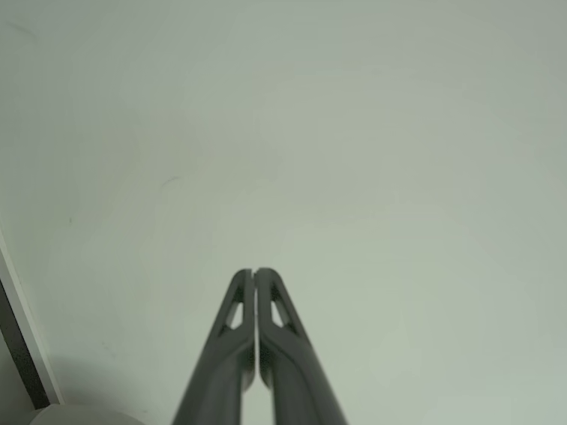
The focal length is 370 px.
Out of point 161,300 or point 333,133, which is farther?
point 161,300

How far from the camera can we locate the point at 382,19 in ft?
1.660

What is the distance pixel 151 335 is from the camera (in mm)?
686

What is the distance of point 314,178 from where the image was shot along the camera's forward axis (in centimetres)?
58.3

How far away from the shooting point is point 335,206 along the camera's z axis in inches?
23.80

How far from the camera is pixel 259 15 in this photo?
0.491 metres

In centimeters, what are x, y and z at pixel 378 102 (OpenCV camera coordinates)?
(13.2, -15.4, 54.6)

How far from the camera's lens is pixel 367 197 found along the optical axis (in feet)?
1.976

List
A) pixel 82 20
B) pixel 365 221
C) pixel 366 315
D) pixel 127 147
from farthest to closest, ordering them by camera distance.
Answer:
1. pixel 366 315
2. pixel 365 221
3. pixel 127 147
4. pixel 82 20

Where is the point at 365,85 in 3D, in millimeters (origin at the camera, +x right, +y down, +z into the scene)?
(111, -174, 536)

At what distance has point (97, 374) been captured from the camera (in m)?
0.722

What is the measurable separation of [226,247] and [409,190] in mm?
309

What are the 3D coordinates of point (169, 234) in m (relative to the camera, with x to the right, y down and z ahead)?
(-0.194, 0.036, 0.602)

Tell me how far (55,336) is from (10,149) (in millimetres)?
385

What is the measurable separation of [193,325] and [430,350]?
0.477 meters

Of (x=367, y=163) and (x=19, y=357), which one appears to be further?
(x=19, y=357)

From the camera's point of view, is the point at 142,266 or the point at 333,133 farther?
the point at 142,266

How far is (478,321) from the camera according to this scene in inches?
28.13

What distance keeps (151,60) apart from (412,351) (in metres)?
0.699

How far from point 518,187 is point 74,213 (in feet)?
2.350

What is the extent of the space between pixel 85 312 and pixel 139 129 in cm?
38.2

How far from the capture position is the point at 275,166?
1.871 ft

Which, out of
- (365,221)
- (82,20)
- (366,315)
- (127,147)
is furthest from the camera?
(366,315)
